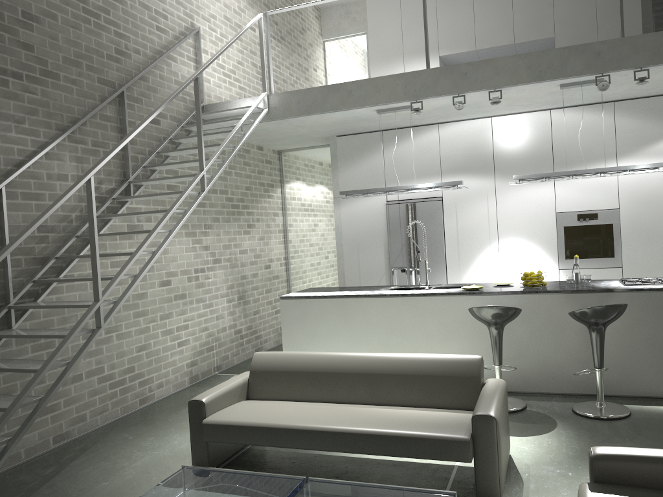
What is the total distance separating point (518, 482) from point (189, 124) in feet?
17.0

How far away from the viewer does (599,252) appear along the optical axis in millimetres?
6889

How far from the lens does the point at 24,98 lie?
4.64 m

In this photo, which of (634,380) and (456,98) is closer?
(634,380)

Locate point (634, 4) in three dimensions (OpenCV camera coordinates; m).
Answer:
(4.49, -3.63, 8.52)

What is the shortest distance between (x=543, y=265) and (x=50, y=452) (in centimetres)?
569

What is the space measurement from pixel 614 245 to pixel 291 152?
4769 mm

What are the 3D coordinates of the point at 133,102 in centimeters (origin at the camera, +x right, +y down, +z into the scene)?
(-202, -149, 588)

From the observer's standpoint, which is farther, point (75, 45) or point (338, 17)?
point (338, 17)

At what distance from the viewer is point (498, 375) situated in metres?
5.09

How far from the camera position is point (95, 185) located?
209 inches

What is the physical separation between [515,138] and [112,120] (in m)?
4.70

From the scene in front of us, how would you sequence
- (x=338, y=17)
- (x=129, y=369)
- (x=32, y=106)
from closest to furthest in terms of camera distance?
(x=32, y=106), (x=129, y=369), (x=338, y=17)

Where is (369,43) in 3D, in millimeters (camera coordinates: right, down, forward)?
(657, -3557, 9966)

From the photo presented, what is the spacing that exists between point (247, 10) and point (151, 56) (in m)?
2.60

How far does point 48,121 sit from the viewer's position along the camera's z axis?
15.9 feet

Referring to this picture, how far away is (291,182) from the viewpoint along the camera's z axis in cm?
899

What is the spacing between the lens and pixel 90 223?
4.04 m

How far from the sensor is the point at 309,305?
6.19m

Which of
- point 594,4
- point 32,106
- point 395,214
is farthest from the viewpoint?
point 594,4

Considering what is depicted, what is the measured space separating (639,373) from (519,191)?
9.20 ft

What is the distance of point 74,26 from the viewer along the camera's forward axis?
5.17 meters

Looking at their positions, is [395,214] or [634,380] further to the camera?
[395,214]
